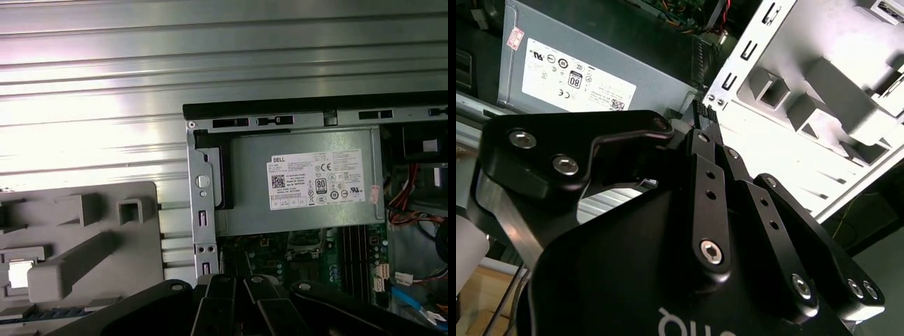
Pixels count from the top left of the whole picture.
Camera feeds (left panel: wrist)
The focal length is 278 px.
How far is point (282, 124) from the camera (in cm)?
20.8
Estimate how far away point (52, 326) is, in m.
0.359
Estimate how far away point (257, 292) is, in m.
0.107
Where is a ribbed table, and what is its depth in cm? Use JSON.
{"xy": [210, 57], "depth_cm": 37.0}
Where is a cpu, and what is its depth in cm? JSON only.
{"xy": [20, 273], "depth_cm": 34.6}
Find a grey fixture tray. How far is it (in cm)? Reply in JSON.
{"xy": [140, 253], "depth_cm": 36.6}
